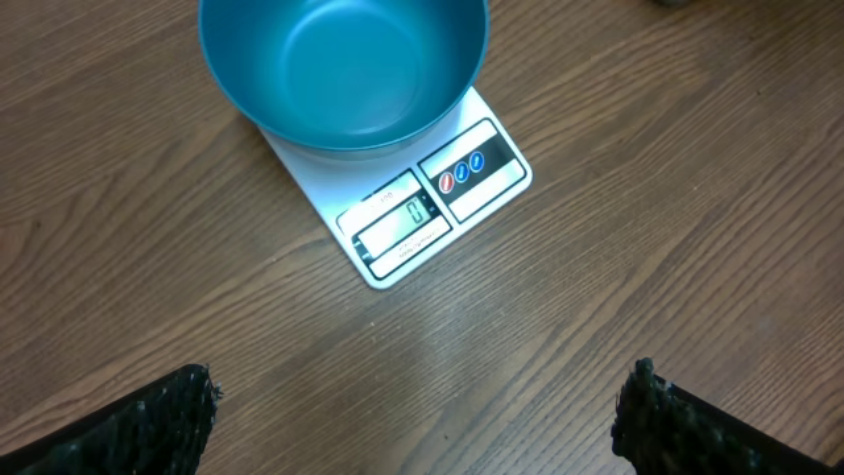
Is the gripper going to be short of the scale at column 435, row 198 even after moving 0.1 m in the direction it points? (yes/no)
yes
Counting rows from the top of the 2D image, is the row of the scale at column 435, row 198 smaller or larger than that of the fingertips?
smaller
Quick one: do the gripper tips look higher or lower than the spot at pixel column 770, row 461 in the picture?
higher
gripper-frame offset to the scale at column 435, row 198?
right by 0.009 m; down by 0.041 m; forward by 0.228 m
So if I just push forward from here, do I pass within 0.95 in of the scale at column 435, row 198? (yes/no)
no
